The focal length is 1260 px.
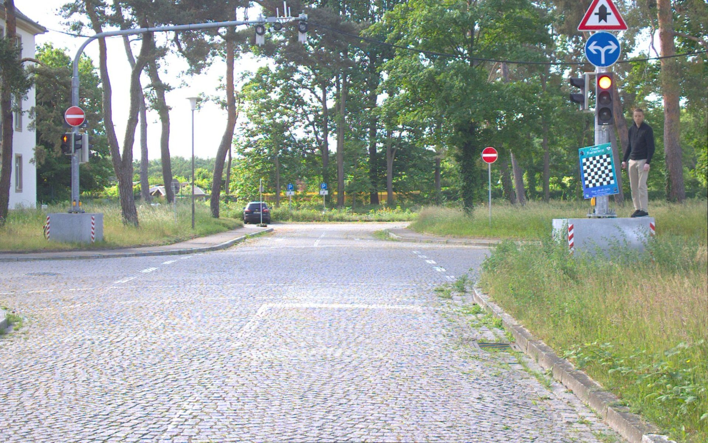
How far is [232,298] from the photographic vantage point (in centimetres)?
1924

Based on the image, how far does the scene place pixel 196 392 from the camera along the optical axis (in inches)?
385

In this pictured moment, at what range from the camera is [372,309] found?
17.4 meters

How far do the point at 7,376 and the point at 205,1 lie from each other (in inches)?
1303

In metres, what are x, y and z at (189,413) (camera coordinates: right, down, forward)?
(-1.16, 1.39, 9.01)

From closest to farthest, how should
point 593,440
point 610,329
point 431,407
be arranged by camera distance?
point 593,440 → point 431,407 → point 610,329

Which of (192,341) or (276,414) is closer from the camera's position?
(276,414)

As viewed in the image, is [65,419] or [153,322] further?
[153,322]

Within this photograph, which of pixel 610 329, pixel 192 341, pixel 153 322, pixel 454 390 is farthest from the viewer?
pixel 153 322

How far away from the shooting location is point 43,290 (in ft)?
72.5

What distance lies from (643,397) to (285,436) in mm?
2791

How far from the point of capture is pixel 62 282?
23.8 meters

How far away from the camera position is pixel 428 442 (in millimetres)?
8085

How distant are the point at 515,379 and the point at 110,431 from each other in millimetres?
4317

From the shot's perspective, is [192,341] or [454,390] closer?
[454,390]

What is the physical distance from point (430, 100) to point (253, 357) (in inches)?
1604

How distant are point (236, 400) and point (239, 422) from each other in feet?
2.48

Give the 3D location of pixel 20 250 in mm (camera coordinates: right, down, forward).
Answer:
(-9189, 915, 35087)

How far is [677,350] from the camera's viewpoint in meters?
9.46

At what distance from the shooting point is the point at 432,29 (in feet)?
163

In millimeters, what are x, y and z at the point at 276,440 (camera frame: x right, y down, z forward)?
(-473, 1406, 8003)

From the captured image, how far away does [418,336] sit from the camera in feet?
46.3

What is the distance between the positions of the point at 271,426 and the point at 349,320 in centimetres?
719
